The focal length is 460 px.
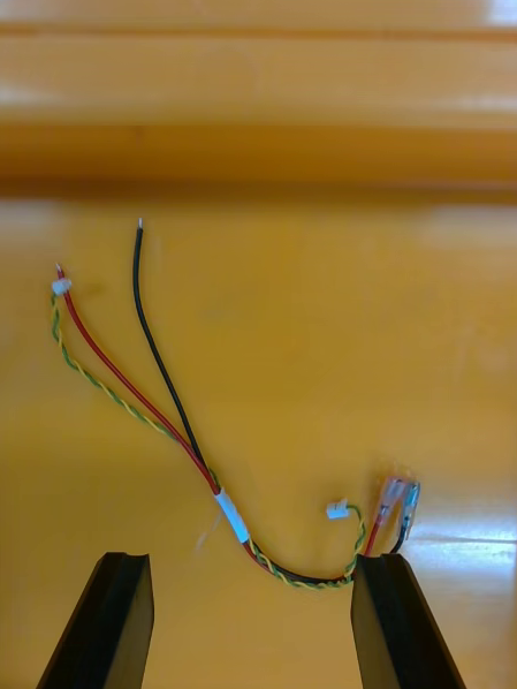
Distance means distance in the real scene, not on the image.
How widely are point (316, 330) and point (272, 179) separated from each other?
52 millimetres

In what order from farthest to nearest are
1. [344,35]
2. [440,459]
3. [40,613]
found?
[40,613] > [440,459] > [344,35]

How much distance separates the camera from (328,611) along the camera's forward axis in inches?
7.56

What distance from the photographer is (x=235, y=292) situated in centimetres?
15.7

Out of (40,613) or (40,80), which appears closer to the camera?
(40,80)

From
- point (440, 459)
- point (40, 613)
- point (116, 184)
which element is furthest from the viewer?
point (40, 613)

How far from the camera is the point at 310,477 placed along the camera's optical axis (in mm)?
176

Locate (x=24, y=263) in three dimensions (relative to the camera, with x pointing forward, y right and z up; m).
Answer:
(0.156, -0.081, 0.028)

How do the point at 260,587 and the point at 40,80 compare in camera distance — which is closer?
the point at 40,80

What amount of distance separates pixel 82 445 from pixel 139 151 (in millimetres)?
116

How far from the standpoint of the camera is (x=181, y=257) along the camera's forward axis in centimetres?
15.5

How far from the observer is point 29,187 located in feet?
0.49

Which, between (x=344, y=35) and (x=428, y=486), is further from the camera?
(x=428, y=486)

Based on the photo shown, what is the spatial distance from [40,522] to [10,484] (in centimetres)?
2.0

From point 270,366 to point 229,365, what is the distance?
0.57 inches

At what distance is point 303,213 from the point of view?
150mm

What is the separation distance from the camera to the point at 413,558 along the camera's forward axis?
0.18m

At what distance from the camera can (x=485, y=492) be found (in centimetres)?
17.6

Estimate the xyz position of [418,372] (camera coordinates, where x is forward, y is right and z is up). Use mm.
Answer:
(164, 58, -10)

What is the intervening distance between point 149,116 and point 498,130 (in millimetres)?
66

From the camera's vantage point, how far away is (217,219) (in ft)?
0.50

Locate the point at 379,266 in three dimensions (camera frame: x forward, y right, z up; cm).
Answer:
(15.4, 4.1, 2.6)
